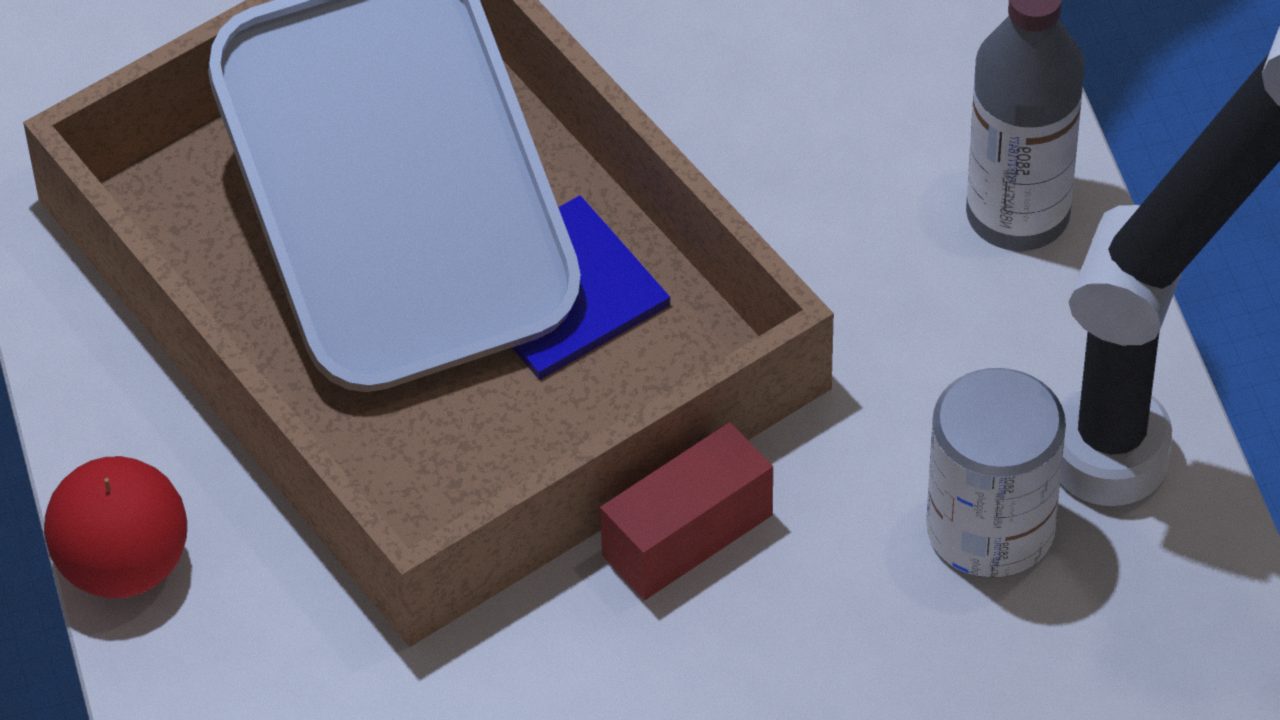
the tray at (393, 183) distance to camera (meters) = 2.73
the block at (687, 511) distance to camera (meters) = 2.60
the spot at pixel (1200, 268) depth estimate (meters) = 3.66
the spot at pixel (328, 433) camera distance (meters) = 2.70
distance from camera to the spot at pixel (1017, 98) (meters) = 2.66
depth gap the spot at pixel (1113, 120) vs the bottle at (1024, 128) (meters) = 1.08
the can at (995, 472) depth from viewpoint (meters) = 2.55
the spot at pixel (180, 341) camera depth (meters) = 2.70
